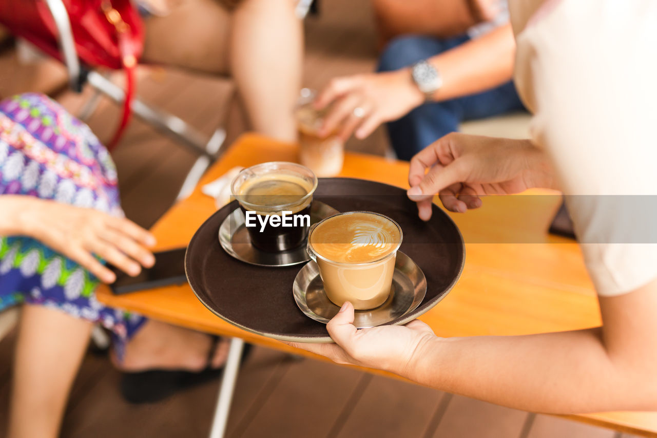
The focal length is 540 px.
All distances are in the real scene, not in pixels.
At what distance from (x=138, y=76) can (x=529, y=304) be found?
7.42ft

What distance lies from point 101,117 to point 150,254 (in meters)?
1.62

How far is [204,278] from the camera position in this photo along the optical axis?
1.98 ft

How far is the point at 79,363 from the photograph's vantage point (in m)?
1.11

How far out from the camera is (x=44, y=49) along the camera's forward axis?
1.43m

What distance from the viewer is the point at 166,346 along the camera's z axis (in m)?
1.27

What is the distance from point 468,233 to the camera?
994 millimetres

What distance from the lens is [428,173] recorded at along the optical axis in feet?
2.14

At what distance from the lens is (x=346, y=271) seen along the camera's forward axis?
519mm

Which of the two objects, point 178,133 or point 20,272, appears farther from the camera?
point 178,133

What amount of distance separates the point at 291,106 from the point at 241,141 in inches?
14.6

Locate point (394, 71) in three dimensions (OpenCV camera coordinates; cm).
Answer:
(18, -40, 146)

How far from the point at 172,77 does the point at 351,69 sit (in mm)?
871

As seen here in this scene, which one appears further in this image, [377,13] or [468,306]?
[377,13]

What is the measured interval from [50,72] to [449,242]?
1.80 meters

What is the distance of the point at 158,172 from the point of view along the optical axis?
2.06 meters

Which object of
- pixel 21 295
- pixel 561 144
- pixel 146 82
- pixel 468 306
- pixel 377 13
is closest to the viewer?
pixel 561 144

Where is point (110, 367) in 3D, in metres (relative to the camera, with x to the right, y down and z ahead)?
(-0.56, 0.38, 1.39)

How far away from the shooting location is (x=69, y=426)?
125cm

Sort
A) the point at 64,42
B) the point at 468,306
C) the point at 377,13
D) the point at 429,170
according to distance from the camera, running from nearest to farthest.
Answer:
1. the point at 429,170
2. the point at 468,306
3. the point at 64,42
4. the point at 377,13

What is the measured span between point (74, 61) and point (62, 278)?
0.69 m

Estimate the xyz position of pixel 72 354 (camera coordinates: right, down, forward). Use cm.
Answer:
(-51, 27, 107)

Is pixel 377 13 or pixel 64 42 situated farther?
pixel 377 13
